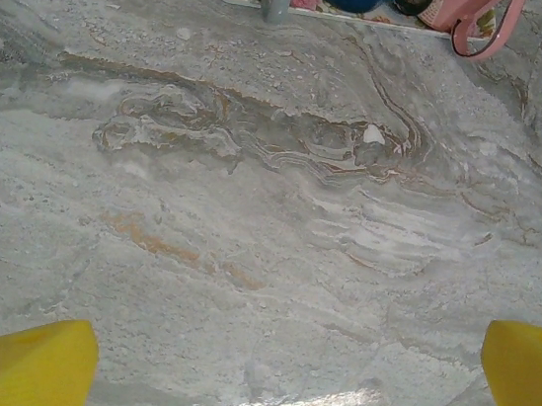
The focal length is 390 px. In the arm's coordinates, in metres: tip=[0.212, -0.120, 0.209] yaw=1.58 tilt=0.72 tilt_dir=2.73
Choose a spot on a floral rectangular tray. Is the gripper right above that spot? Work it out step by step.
Floral rectangular tray: at (308, 3)
Going straight down, the gripper lands at: (196, 298)
Gap right in the picture ≈ 0.085 m
Gap up in the picture ≈ 0.252 m
Picture right, in the arm's axes = (cos(yaw), sin(yaw)) = (cos(1.58), sin(1.58)) = (-0.009, 1.000)
Picture up, in the arm's axes = (-sin(yaw), cos(yaw)) = (-1.000, -0.009)
Move = gap right * picture right + gap up * picture up = 0.085 * (-0.009, 1.000) + 0.252 * (-1.000, -0.009) = (-0.253, 0.083) m
Target = tip + move = (0.212, -0.120) + (-0.253, 0.083) = (-0.041, -0.037) m
Distance to move = sqrt((-0.253)^2 + 0.083^2) = 0.266 m
Lined up (within 0.02 m)? 0.266 >= 0.02, so no
